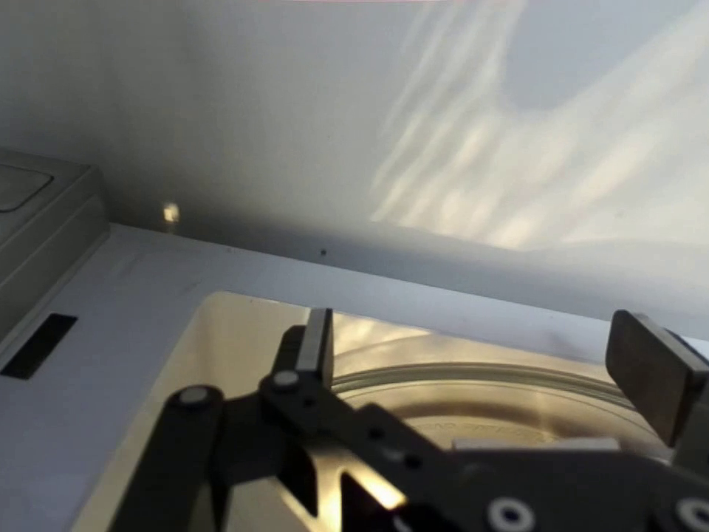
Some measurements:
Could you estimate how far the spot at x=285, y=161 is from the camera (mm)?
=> 208 millimetres
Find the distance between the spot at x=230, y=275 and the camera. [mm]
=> 208 millimetres
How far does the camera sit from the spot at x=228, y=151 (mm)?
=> 209 millimetres
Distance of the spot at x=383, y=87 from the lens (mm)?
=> 183 millimetres
